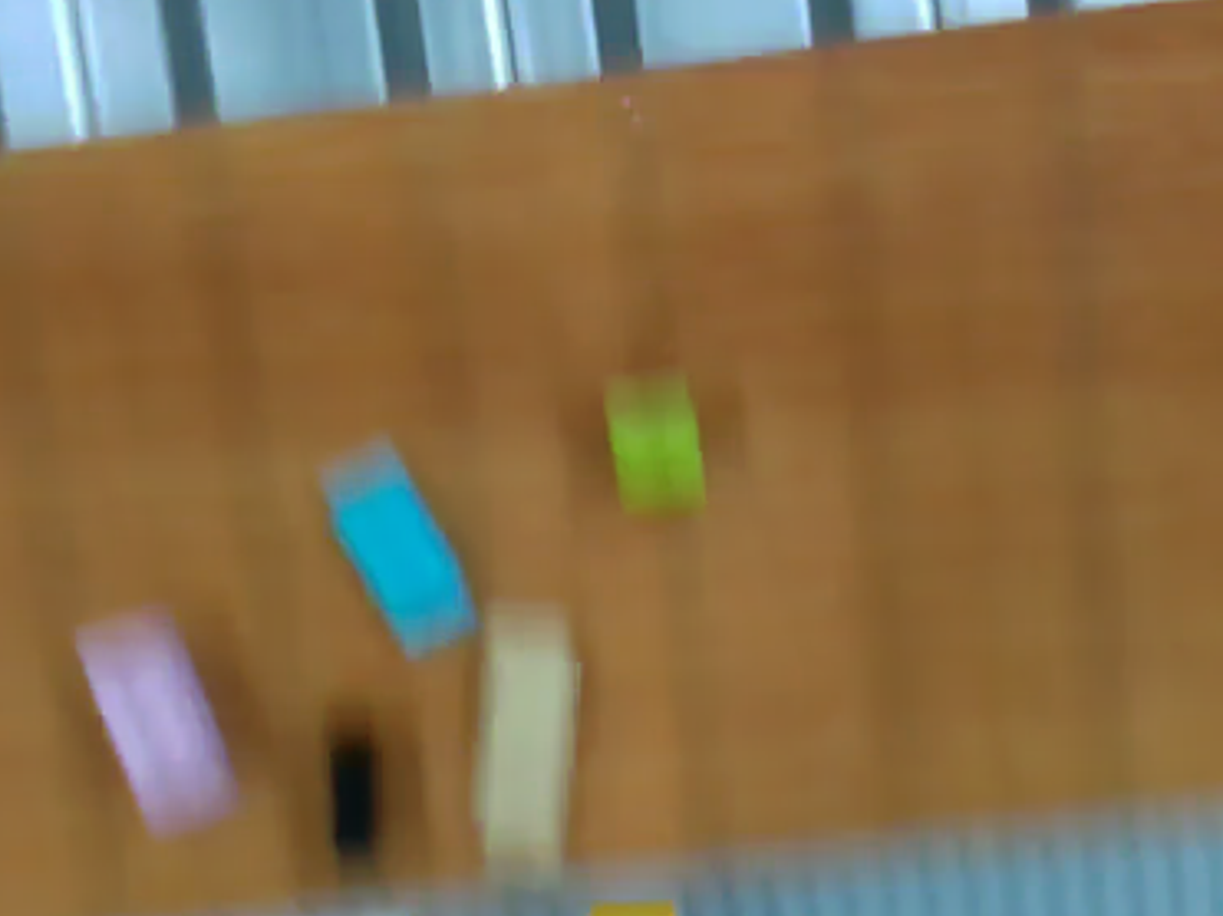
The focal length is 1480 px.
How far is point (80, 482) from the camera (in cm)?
28.8
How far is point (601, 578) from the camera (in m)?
0.292
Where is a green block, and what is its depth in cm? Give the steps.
Location: (654, 436)
Edge pixels: (615, 452), (697, 441)
Span in pixels = sqrt((697 - 615)**2 + (452 - 441)**2) = 83 px
True span ~ 1.5 cm
Depth = focal length * true span / span in pixels = 1480 * 1.5 / 83 = 26.7 cm
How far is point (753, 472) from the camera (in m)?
0.289
